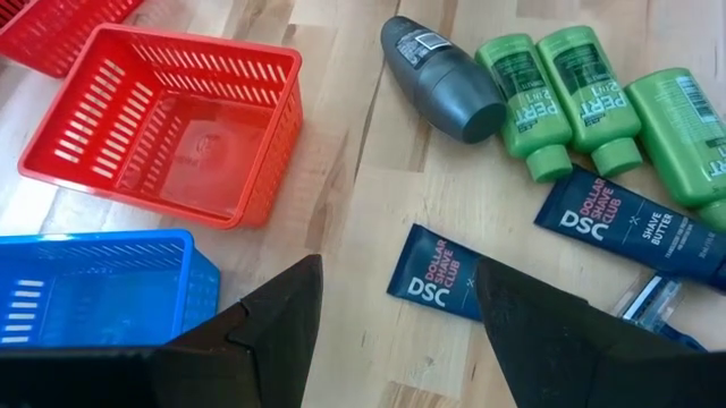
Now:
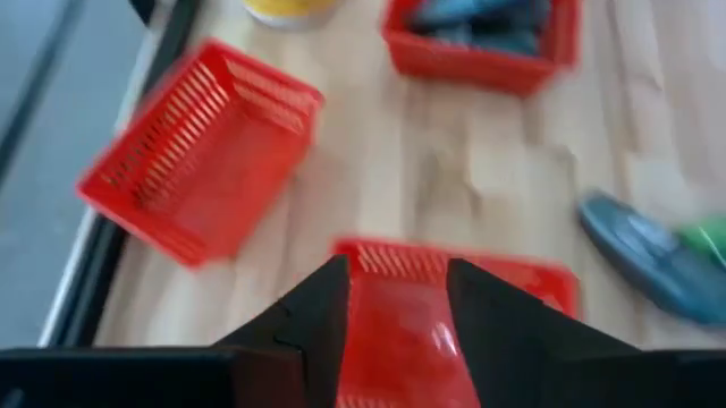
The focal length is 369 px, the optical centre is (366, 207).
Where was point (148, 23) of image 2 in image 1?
out of view
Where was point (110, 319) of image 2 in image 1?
out of view
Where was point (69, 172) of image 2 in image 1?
hidden
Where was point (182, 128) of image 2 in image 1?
out of view
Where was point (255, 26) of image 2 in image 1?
out of view
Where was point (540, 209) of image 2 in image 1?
[353, 40]
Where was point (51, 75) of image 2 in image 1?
hidden
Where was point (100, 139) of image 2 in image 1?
hidden
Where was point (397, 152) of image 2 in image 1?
out of view
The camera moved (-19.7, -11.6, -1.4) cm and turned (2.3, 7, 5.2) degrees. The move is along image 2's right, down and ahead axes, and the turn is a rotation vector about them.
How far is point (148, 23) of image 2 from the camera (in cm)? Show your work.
Same point in image 1: out of view, so can't triangulate
Depth by eye ≈ 37.9 cm
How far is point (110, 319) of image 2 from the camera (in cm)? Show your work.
Same point in image 1: out of view, so can't triangulate
Depth by eye ≈ 28.4 cm
